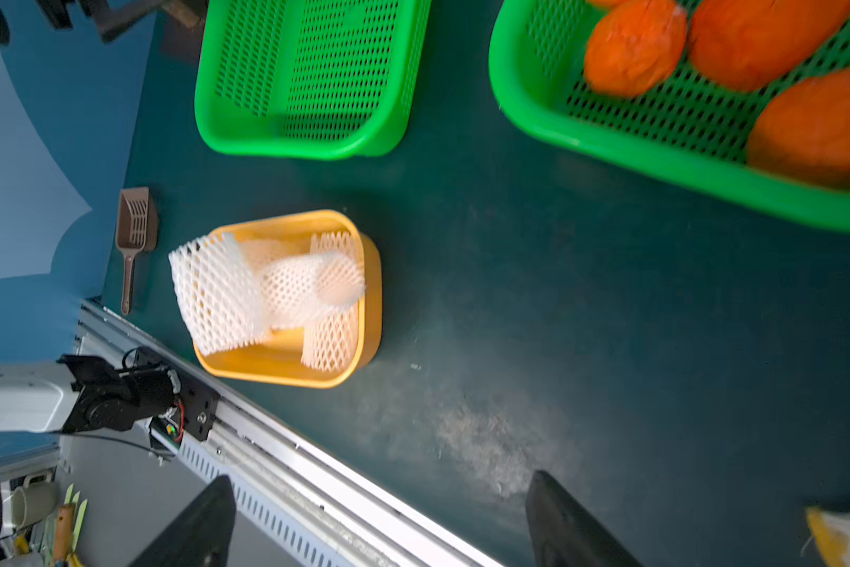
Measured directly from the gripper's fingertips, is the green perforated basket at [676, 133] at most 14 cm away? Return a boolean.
False
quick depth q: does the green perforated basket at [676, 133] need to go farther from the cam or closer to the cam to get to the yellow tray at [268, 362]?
farther
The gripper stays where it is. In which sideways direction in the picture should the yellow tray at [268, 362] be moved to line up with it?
right
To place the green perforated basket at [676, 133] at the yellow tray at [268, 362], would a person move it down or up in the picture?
down
